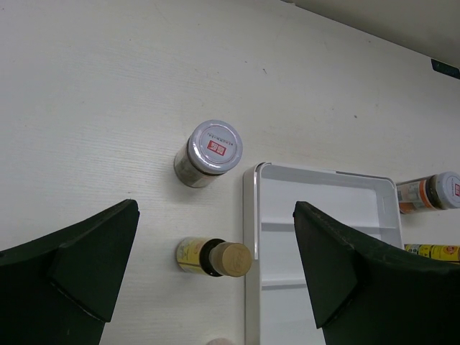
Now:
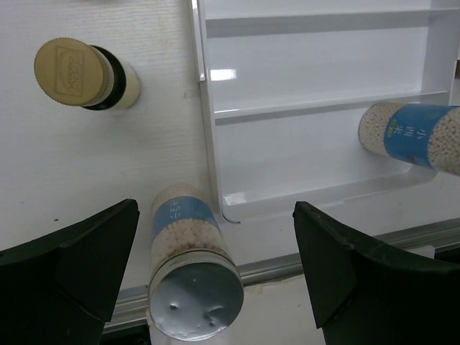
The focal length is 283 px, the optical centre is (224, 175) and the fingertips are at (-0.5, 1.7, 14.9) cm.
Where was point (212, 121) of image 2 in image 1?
[260, 286]
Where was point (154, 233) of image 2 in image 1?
out of view
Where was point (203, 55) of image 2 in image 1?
[258, 243]
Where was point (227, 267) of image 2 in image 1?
out of view
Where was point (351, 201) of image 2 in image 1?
out of view
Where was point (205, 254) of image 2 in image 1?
out of view
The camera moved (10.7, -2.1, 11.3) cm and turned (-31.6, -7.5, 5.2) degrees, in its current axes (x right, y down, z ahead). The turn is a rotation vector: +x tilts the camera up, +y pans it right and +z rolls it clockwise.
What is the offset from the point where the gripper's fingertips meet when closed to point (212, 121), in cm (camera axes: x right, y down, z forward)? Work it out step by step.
Match in image 1: (260, 286)
Lens distortion: small
Without the rotation = (260, 286) rotated by (31.6, 7.5, -5.2) degrees = (299, 120)
Disparity in x = 299 - 212 = 87 px
Pixels from centre = 299 - 224 = 75 px
Depth = (focal length * move right - pixels from centre * move ahead) / disparity = (283 * 10.7 - 75 * 11.3) / 87 = (3028.1 - 847.5) / 87 = 2180.6 / 87 = 25.1 cm
Right of the camera = (x - centre x) * depth / focal length = (212 - 224) * 25.1 / 283 = -1.1 cm
Down from the camera = (y - centre y) * depth / focal length = (121 - 175) * 25.1 / 283 = -4.8 cm
From the fingertips = (right, down, depth) - fingertips = (-1.1, -4.8, 25.1) - (-0.5, 1.7, 14.9) = (-0.6, -6.5, 10.2) cm
Would the fingertips close on that exact spot? no
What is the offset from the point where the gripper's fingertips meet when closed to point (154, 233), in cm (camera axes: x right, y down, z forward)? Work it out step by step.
Match in image 1: out of view, so can't triangulate
Depth by eye: about 22.2 cm
Right of the camera = (x - centre x) * depth / focal length = (154 - 224) * 22.2 / 283 = -5.5 cm
Down from the camera = (y - centre y) * depth / focal length = (233 - 175) * 22.2 / 283 = 4.5 cm
From the fingertips = (right, down, depth) - fingertips = (-5.5, 4.5, 22.2) - (-0.5, 1.7, 14.9) = (-5.0, 2.8, 7.3) cm
Would the fingertips close on that exact spot? no
